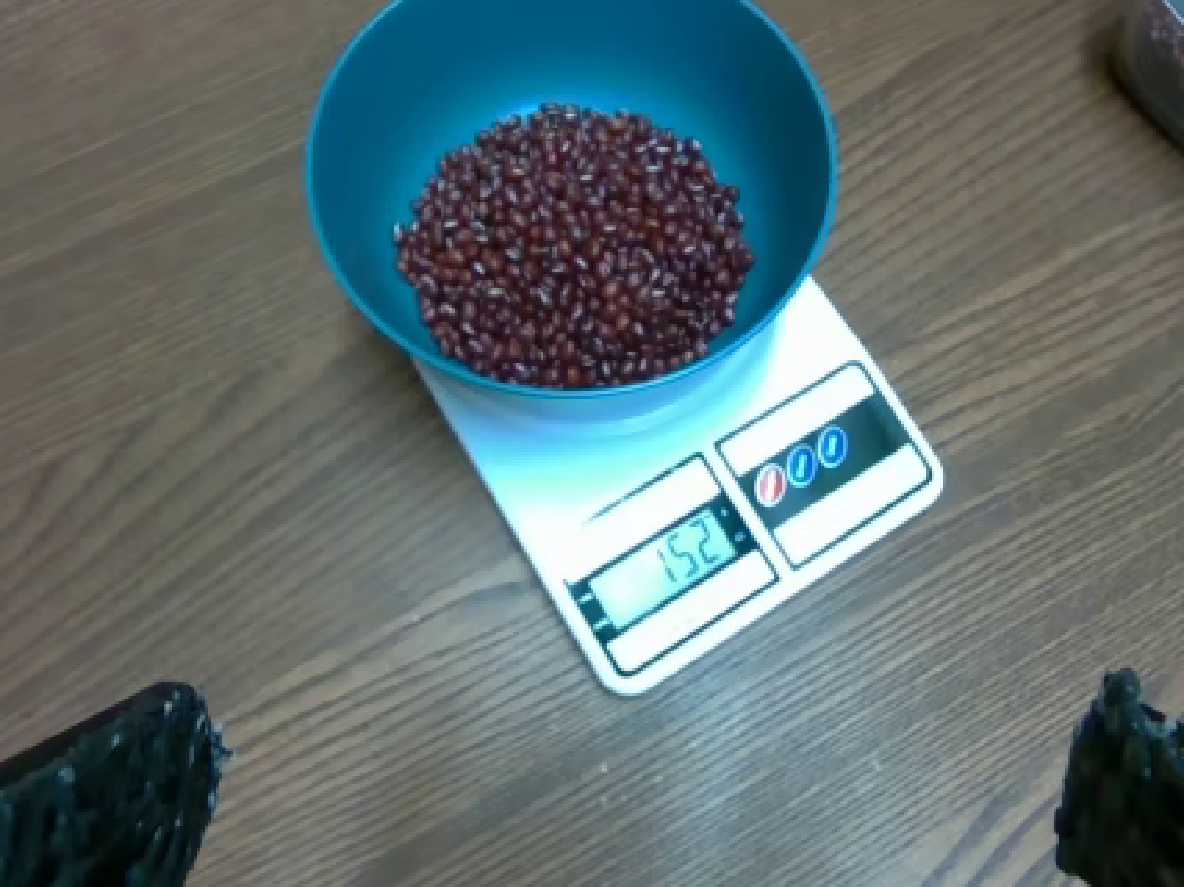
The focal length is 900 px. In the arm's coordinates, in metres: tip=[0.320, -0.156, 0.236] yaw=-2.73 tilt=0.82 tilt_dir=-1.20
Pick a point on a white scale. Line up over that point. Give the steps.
White scale: at (691, 494)
Going straight down, the gripper lands at: (621, 752)
Error right in the picture ≈ 0.024 m
Error up in the picture ≈ 0.090 m
Picture right, in the arm's axes = (cos(yaw), sin(yaw)) = (cos(-2.73), sin(-2.73)) = (-0.916, -0.400)
Picture up, in the arm's axes = (-sin(yaw), cos(yaw)) = (0.400, -0.916)
Move = error right × picture right + error up × picture up = 0.024 × (-0.916, -0.400) + 0.090 × (0.400, -0.916) = (0.014, -0.092) m
Target = tip + move = (0.320, -0.156) + (0.014, -0.092) = (0.334, -0.248) m
Length of the move = √(0.014² + (-0.092)²) = 0.093 m
Lined up already (within 0.02 m)? 0.093 ≥ 0.02, so no
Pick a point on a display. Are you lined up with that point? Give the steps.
Display: at (691, 550)
Going straight down, the gripper lands at: (621, 752)
Error right in the picture ≈ 0.024 m
Error up in the picture ≈ 0.070 m
Picture right, in the arm's axes = (cos(yaw), sin(yaw)) = (cos(-2.73), sin(-2.73)) = (-0.916, -0.400)
Picture up, in the arm's axes = (-sin(yaw), cos(yaw)) = (0.400, -0.916)
Move = error right × picture right + error up × picture up = 0.024 × (-0.916, -0.400) + 0.070 × (0.400, -0.916) = (0.006, -0.074) m
Target = tip + move = (0.320, -0.156) + (0.006, -0.074) = (0.326, -0.230) m
Length of the move = √(0.006² + (-0.074)²) = 0.074 m
Lined up (within 0.02 m)? 0.074 ≥ 0.02, so no
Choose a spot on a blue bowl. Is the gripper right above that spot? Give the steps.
Blue bowl: at (569, 23)
Going straight down, the gripper lands at: (621, 752)
Error right in the picture ≈ -0.026 m
Error up in the picture ≈ 0.253 m
Picture right, in the arm's axes = (cos(yaw), sin(yaw)) = (cos(-2.73), sin(-2.73)) = (-0.916, -0.400)
Picture up, in the arm's axes = (-sin(yaw), cos(yaw)) = (0.400, -0.916)
Move = error right × picture right + error up × picture up = -0.026 × (-0.916, -0.400) + 0.253 × (0.400, -0.916) = (0.125, -0.221) m
Target = tip + move = (0.320, -0.156) + (0.125, -0.221) = (0.445, -0.377) m
Length of the move = √(0.125² + (-0.221)²) = 0.254 m
Lined up (within 0.02 m)? 0.254 ≥ 0.02, so no
